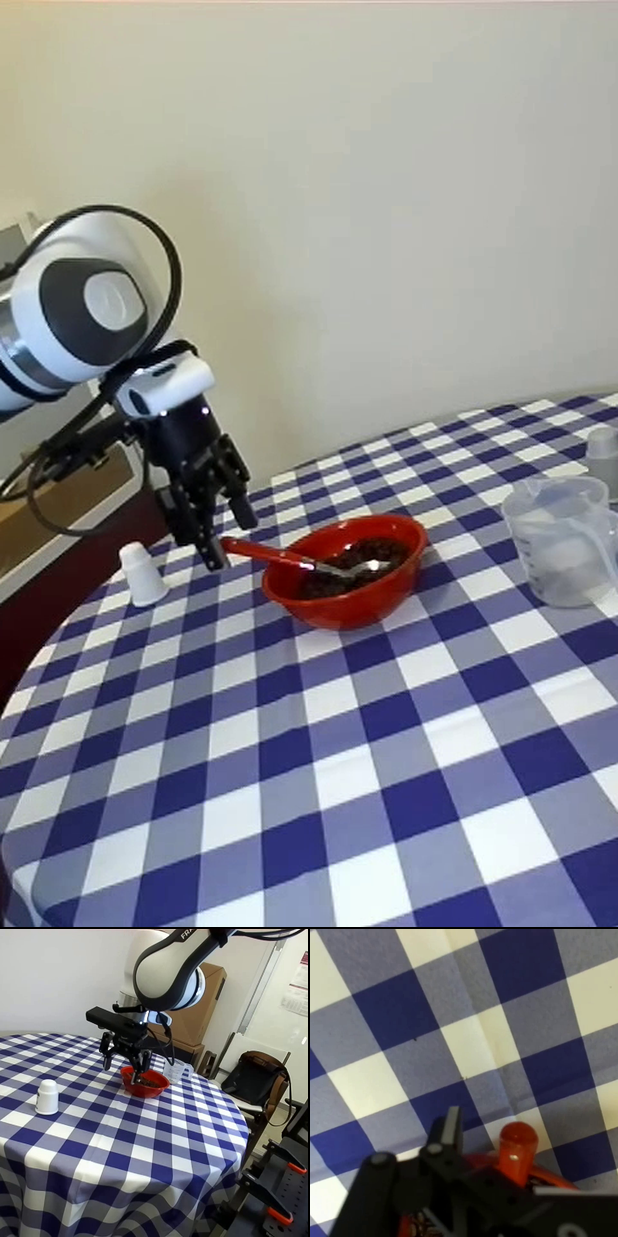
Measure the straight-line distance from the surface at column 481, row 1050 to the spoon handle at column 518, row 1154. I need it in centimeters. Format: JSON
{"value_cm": 8}

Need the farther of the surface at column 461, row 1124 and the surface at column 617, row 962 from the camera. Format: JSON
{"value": "surface at column 617, row 962"}

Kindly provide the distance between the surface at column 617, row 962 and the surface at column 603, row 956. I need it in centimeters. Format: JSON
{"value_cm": 1}

